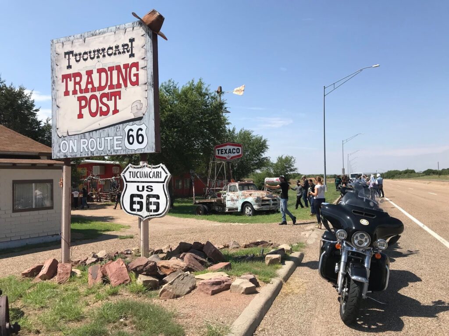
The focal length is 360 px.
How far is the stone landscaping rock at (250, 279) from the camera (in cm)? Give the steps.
Edges: (240, 276), (259, 286)
True span ≈ 33.0 cm
Span in the image = sqrt((259 - 240)^2 + (286 - 276)^2) = 21 px
Distance from the camera = focal length * true span / span in the image = 360 * 33.0 / 21 = 565.7 cm
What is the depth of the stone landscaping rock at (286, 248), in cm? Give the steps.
Edges: (279, 245), (291, 252)
True span ≈ 31.1 cm
Span in the image = sqrt((291 - 279)^2 + (252 - 245)^2) = 14 px
Distance from the camera = focal length * true span / span in the image = 360 * 31.1 / 14 = 799.7 cm
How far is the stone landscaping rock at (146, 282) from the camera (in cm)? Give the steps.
Edges: (136, 278), (159, 286)
True span ≈ 35.7 cm
Span in the image = sqrt((159 - 136)^2 + (286 - 278)^2) = 24 px
Distance from the camera = focal length * true span / span in the image = 360 * 35.7 / 24 = 535.5 cm
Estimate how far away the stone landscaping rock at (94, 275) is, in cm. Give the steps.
Edges: (95, 264), (95, 285)
True span ≈ 33.2 cm
Span in the image = 285 - 264 = 21 px
Distance from the camera = focal length * true span / span in the image = 360 * 33.2 / 21 = 569.1 cm
